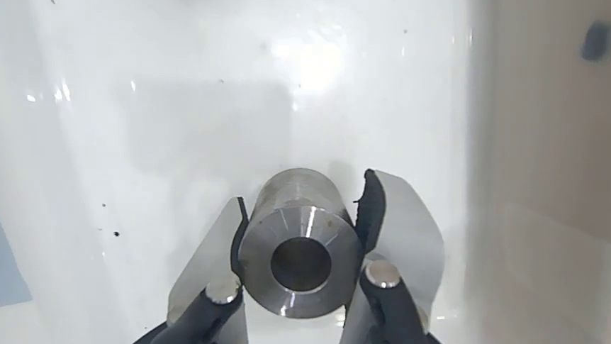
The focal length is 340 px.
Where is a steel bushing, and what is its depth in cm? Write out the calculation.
Location: (297, 258)
Edges: (240, 243), (359, 243)
Apparent span = 359 - 240 = 119 px
True span ~ 3.5 cm
Distance from the camera = focal length * true span / apparent span = 340 * 3.5 / 119 = 10.0 cm
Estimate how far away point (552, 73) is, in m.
0.10
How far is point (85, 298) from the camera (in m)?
0.17
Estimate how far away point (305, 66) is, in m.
0.14
